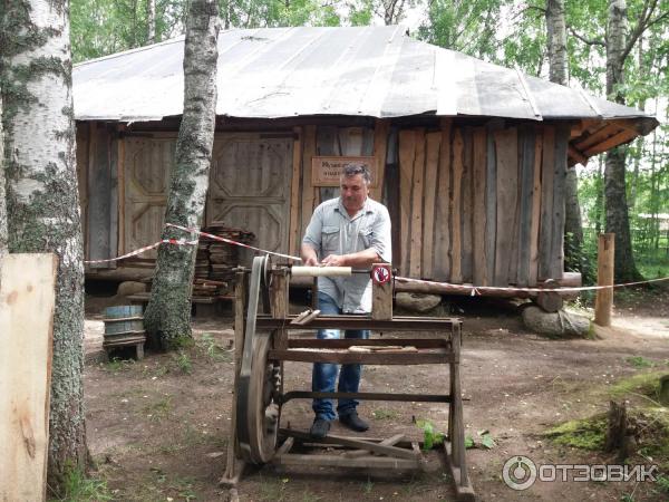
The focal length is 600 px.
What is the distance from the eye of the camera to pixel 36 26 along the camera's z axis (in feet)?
9.75

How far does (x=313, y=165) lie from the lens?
8586mm

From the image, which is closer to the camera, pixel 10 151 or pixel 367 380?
pixel 10 151

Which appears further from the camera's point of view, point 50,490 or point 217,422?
point 217,422

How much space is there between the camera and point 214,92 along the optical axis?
6242 mm

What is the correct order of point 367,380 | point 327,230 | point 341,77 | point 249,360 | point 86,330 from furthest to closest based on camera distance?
point 341,77 → point 86,330 → point 367,380 → point 327,230 → point 249,360

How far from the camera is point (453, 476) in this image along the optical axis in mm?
3281

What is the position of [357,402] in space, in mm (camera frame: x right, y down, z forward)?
(166, 1098, 4324)

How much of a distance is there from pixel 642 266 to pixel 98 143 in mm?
17451

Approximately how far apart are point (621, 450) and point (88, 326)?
6508 millimetres

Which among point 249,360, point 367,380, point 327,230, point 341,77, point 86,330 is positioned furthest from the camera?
point 341,77

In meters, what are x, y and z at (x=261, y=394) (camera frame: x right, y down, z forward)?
(-0.38, 0.74, 3.07)

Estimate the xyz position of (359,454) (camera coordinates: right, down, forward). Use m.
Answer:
(0.15, 1.19, 3.47)

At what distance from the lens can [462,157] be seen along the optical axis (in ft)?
27.1

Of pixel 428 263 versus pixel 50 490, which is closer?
pixel 50 490

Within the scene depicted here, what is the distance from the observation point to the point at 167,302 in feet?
19.8

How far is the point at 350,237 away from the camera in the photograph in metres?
4.04

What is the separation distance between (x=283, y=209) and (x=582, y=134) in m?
4.50

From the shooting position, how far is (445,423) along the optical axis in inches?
172

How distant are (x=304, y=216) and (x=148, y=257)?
2522mm

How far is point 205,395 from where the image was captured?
5.00 m

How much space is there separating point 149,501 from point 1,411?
45.3 inches

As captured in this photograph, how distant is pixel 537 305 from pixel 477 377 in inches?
112
